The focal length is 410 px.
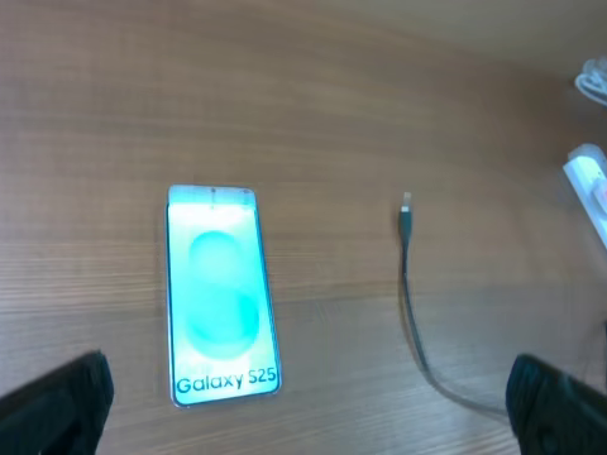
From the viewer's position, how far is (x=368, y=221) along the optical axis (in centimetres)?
38.0

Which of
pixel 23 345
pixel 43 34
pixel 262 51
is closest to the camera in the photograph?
pixel 23 345

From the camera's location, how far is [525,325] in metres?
0.397

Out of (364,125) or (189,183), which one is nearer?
(189,183)

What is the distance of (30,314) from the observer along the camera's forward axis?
0.244 meters

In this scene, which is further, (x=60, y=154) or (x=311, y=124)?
(x=311, y=124)

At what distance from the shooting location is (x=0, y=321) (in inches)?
9.34

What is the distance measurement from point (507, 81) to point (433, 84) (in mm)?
178

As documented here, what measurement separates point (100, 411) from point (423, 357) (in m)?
0.290

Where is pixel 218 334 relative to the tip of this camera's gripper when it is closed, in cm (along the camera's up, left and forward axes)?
(-3.7, 5.9, 17.9)

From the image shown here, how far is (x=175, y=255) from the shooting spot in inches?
11.40

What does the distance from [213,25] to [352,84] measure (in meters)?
0.162

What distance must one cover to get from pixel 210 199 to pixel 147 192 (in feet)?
0.152

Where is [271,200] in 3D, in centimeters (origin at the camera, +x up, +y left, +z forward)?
(2.3, 2.7, 35.0)

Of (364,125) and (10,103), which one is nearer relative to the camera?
(10,103)

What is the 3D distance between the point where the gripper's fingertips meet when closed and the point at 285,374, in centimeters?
20.1

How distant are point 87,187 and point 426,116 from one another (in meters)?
0.381

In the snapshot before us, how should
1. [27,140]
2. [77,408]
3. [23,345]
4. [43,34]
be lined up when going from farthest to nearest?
[43,34], [27,140], [23,345], [77,408]

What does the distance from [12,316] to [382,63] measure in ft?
1.520

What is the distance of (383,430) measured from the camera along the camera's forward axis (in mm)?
292

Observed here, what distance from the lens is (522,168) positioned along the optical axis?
531 millimetres

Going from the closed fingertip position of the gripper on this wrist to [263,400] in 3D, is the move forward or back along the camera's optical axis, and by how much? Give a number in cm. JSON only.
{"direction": "forward", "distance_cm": 17.6}

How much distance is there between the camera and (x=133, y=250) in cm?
28.5

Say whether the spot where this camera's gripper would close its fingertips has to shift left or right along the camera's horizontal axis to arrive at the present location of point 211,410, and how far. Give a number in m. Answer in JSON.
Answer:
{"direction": "left", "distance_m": 0.059}

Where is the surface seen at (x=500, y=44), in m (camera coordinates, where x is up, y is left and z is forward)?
(0.290, -0.313, 0.638)

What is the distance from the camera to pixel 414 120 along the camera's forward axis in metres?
0.484

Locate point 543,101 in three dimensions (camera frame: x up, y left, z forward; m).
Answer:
(0.204, -0.389, 0.649)
